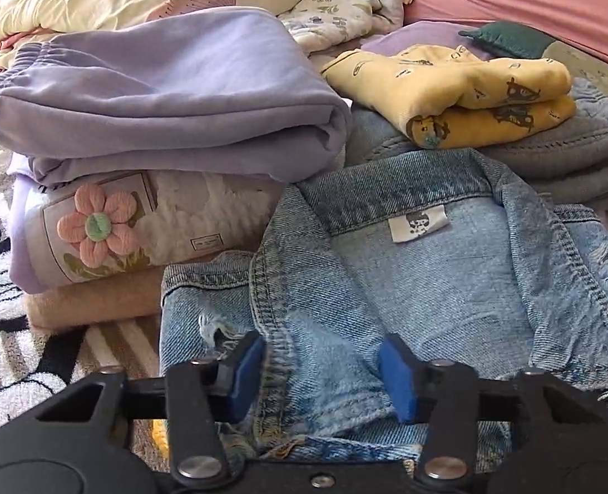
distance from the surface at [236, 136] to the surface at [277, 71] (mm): 45
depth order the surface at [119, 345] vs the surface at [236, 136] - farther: surface at [119, 345]
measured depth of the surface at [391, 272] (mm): 182
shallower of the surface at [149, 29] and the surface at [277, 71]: surface at [277, 71]
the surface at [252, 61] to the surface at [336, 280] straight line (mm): 127
